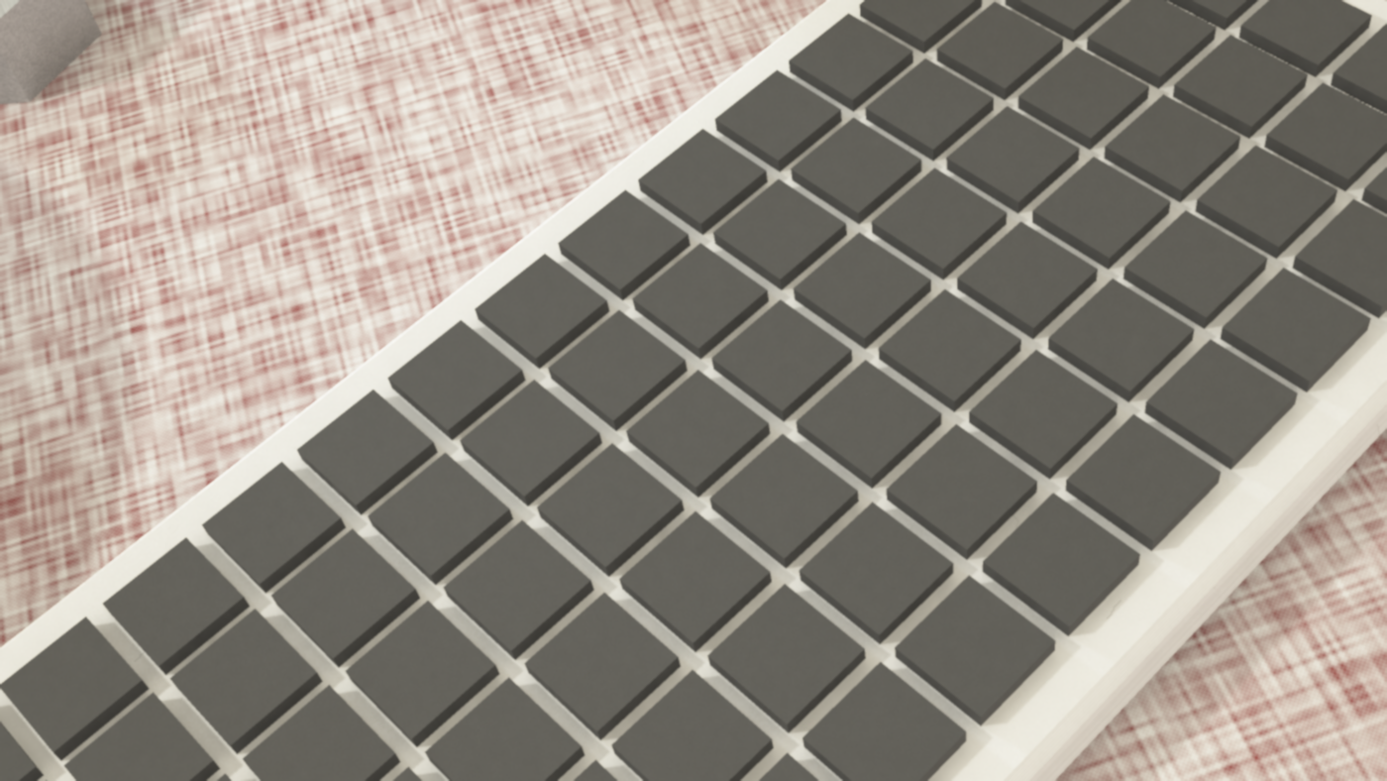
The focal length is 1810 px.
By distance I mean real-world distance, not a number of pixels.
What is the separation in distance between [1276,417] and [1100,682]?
0.171ft

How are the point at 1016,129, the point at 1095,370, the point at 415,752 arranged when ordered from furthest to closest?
the point at 1016,129 > the point at 1095,370 > the point at 415,752

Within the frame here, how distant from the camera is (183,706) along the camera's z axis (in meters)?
0.27

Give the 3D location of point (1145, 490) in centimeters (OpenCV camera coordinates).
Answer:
(6.7, 1.5, 26.9)

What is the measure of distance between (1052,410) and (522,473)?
8.3cm

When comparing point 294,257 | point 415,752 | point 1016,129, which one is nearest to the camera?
point 415,752

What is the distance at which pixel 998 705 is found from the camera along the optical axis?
0.832 feet

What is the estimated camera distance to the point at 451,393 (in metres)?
0.29

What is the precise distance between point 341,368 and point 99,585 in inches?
2.36

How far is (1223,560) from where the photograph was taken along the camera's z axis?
26.5 centimetres

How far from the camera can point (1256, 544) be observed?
26.9cm

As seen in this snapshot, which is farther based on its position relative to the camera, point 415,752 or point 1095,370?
point 1095,370

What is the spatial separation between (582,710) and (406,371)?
71mm

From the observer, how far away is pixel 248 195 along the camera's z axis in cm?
35.2

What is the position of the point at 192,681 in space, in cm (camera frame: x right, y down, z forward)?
(-7.4, 4.3, 26.9)

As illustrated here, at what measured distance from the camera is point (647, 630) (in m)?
0.27

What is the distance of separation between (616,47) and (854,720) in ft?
0.54

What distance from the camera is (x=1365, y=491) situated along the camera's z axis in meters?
0.28

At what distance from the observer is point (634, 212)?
0.31 metres

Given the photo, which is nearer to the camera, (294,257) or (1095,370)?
(1095,370)

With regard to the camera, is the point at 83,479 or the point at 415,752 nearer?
the point at 415,752

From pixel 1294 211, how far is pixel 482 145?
0.15 meters

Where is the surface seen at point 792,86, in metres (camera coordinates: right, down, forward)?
(0.018, -0.055, 0.327)
